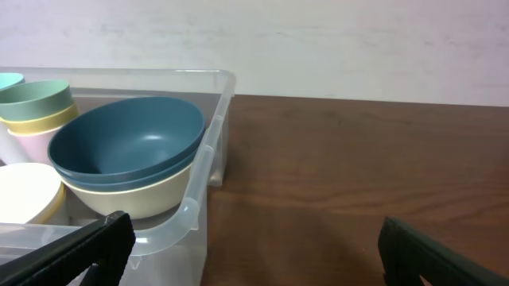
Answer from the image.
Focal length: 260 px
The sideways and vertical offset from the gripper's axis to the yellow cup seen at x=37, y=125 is 9.4 inches left and 1.2 inches down.
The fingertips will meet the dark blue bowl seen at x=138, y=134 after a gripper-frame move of 6.4 inches left, 2.7 inches down and 10.3 inches forward.
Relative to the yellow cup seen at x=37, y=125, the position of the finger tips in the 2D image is lower.
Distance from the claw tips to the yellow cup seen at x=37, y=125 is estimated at 12.1 inches.
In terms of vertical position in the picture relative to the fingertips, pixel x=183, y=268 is further down.
